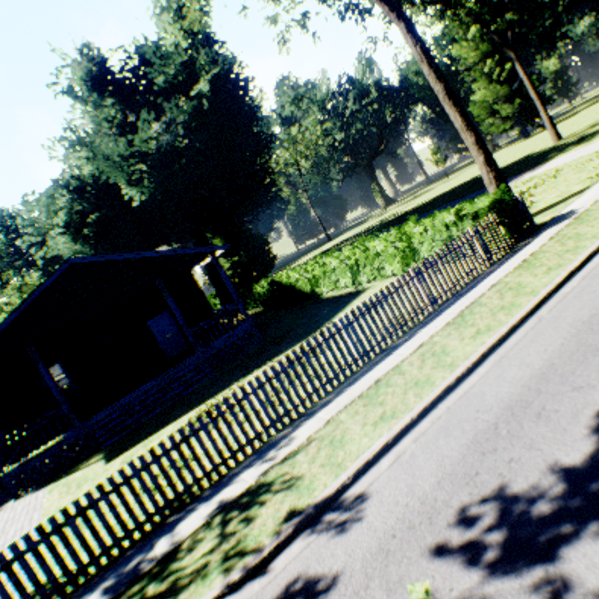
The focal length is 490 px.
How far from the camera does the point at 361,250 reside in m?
20.0

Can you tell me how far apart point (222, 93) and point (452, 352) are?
2920 cm

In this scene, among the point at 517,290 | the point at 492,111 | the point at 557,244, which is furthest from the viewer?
the point at 492,111

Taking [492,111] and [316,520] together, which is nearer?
[316,520]

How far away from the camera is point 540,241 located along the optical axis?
41.5ft

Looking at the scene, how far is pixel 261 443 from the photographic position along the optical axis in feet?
34.7

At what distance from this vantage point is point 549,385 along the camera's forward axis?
645 cm

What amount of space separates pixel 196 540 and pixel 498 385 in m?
5.15

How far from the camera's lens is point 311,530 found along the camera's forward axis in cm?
669

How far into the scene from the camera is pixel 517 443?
18.9ft

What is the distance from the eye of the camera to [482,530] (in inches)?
193

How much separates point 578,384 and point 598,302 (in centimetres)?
250

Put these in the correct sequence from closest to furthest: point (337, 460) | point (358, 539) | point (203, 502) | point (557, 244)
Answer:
point (358, 539) < point (337, 460) < point (203, 502) < point (557, 244)

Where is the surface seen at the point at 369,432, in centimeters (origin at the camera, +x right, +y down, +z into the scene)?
(117, 212, 799)

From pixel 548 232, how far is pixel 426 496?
10.0 m

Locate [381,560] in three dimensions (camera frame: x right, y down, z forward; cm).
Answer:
(91, 274, 540)

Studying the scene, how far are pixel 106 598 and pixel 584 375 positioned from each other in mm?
7537

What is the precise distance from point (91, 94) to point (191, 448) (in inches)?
1320

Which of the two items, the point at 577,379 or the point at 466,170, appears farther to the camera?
the point at 466,170

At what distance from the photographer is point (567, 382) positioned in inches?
247

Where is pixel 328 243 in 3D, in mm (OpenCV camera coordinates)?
(4801, -8943, 75365)

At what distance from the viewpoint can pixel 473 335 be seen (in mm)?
9221
